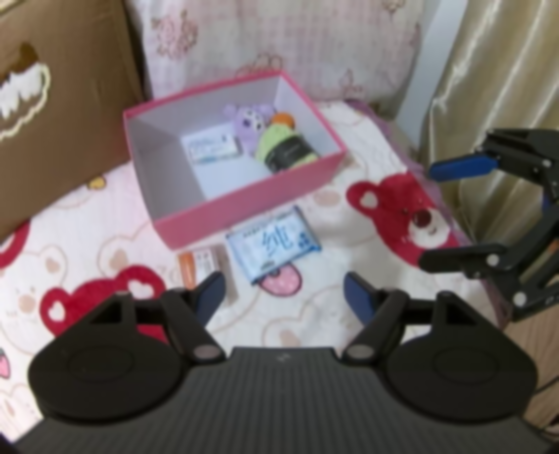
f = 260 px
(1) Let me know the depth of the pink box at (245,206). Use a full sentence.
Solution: Relative to the camera, the pink box at (245,206) sits at a depth of 36 cm.
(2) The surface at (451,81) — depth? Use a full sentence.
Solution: The surface at (451,81) appears at a camera distance of 53 cm.
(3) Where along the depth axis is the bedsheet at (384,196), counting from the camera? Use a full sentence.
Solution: Along the camera's viewing axis, the bedsheet at (384,196) is 48 cm out.
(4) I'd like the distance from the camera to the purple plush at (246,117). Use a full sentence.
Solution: From the viewpoint of this photo, the purple plush at (246,117) is 44 cm away.
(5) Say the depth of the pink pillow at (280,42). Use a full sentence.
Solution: In this image, the depth of the pink pillow at (280,42) is roughly 38 cm.
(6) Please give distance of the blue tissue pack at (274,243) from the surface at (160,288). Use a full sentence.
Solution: Between the blue tissue pack at (274,243) and the surface at (160,288), the distance is 19 cm.
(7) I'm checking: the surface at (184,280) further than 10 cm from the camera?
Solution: yes
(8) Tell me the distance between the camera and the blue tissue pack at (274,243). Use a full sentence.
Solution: Seen from the camera, the blue tissue pack at (274,243) lies at a depth of 39 cm.
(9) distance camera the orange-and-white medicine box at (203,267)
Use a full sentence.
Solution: The distance between the lens and the orange-and-white medicine box at (203,267) is 35 cm.
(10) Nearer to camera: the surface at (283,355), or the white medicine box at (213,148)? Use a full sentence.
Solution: Between the surface at (283,355) and the white medicine box at (213,148), the one more in the foreground is the surface at (283,355).
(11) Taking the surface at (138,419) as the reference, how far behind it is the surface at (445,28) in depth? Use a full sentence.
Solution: The depth offset of the surface at (445,28) relative to the surface at (138,419) is 54 cm.
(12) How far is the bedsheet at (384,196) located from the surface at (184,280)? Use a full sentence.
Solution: Measured in 3D, the distance from the bedsheet at (384,196) to the surface at (184,280) is 39 cm.
